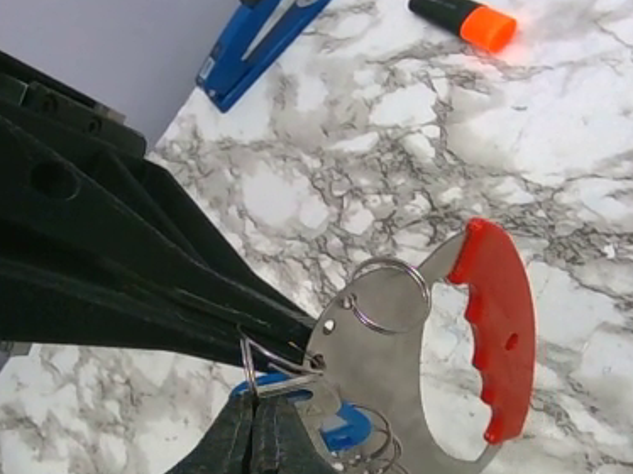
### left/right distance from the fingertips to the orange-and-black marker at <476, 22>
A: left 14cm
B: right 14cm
B

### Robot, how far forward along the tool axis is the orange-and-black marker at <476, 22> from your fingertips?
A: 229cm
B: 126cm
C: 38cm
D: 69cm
C

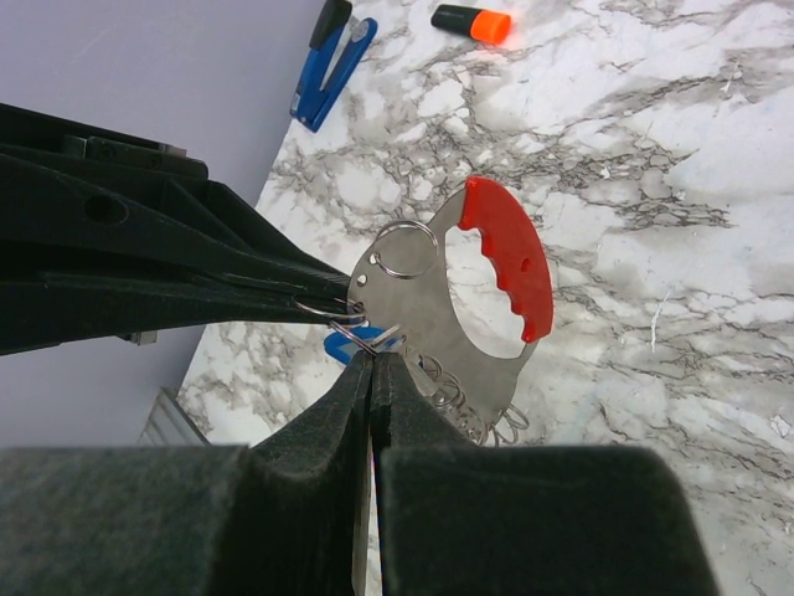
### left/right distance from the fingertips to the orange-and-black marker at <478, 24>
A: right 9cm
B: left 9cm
A

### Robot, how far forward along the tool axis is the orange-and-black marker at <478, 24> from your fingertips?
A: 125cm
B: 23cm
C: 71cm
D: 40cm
D

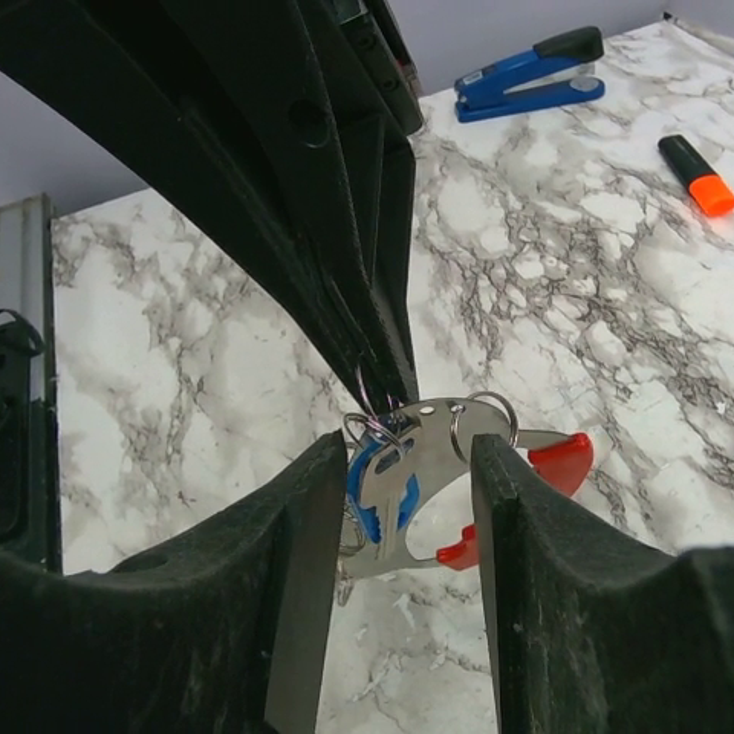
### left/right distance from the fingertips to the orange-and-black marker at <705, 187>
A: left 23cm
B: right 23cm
B

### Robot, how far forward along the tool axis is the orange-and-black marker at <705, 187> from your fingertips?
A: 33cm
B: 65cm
A

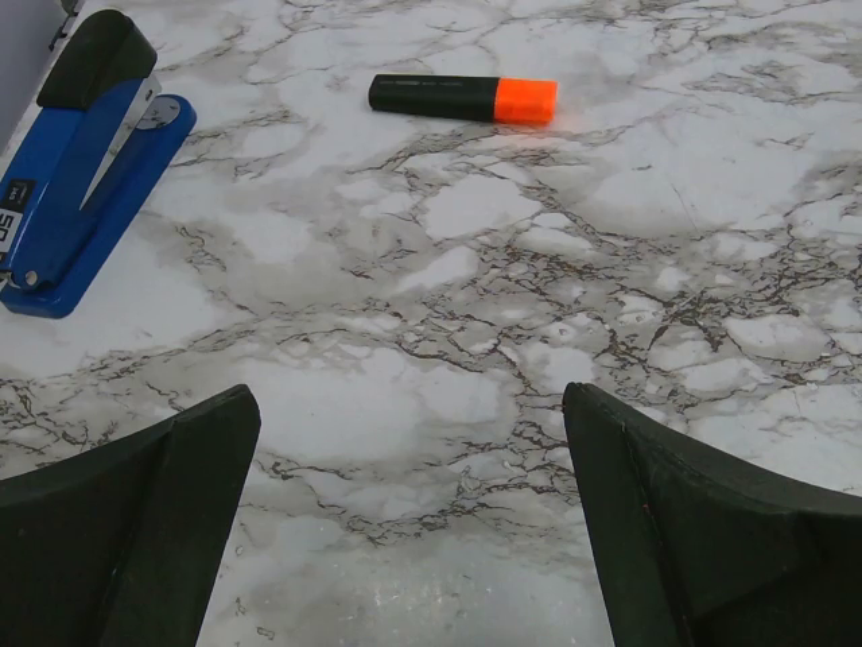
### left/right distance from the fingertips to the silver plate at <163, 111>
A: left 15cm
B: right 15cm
A

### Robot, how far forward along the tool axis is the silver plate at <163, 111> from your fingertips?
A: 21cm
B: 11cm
A

